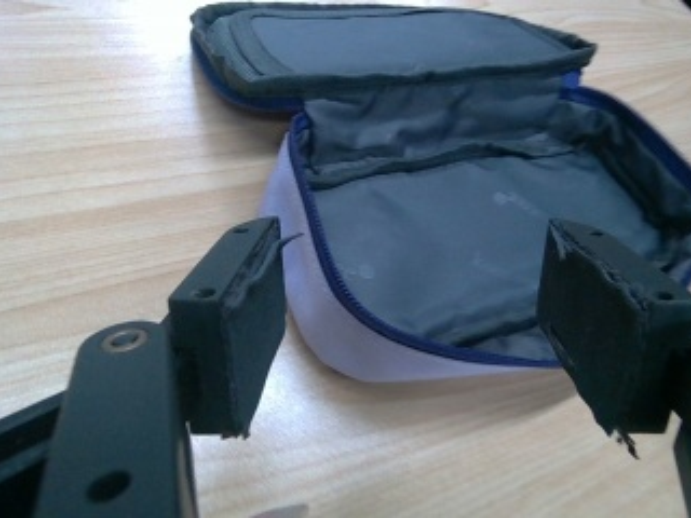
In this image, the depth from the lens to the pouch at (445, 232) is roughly 0.22m.
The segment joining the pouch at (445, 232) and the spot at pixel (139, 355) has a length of 0.16m.
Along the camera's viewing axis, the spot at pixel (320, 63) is 0.22m out.
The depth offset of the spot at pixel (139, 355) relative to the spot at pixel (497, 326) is -0.11m.
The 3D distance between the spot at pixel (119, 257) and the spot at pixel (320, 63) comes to 0.12m.
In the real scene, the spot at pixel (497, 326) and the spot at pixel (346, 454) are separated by 0.08m, point to point.
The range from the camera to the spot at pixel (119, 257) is 0.18m.
